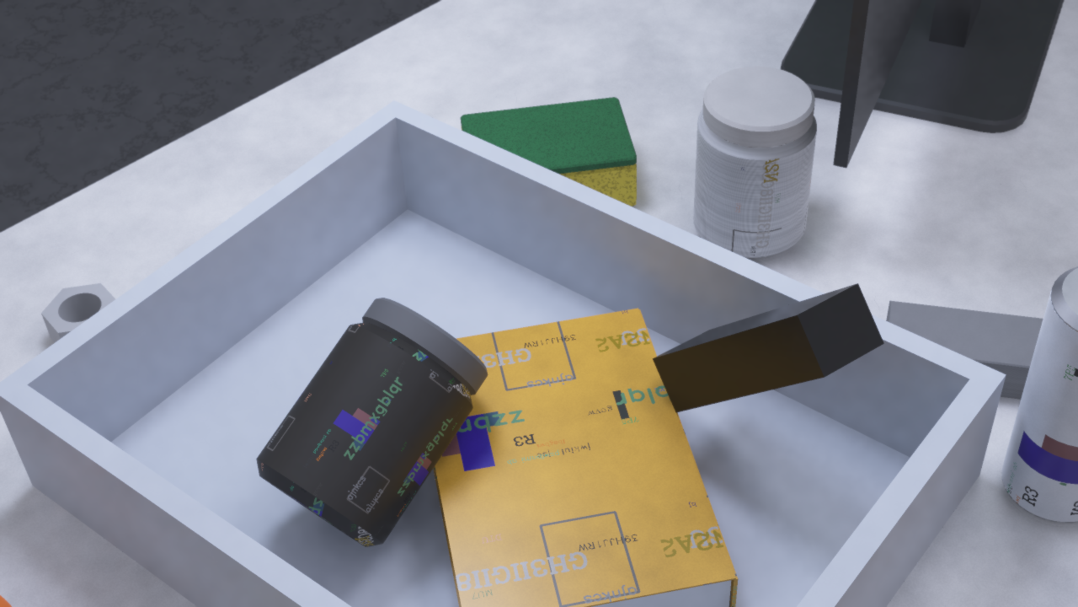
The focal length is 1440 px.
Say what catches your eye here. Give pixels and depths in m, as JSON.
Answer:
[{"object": "block", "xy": [770, 350], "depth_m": 0.666}]

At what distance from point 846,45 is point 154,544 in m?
0.602

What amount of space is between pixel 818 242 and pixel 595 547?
29.6 cm

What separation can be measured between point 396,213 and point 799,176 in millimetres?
254

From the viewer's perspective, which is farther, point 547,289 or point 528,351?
point 547,289

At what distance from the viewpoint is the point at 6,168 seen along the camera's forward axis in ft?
7.420

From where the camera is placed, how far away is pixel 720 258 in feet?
2.521

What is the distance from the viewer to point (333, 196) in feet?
2.807

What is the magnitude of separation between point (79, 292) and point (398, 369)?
10.45 inches

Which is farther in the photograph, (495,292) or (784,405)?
(495,292)

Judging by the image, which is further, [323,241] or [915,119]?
[915,119]

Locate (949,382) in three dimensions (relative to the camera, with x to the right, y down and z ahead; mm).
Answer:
(201, 39, 707)

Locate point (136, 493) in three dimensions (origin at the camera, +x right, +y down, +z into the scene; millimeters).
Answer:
(-187, 88, 669)

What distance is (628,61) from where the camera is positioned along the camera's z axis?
1.039 meters

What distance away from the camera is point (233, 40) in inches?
98.54

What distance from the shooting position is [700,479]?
708 millimetres

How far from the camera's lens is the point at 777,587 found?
70.1cm

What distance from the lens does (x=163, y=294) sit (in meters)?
0.773
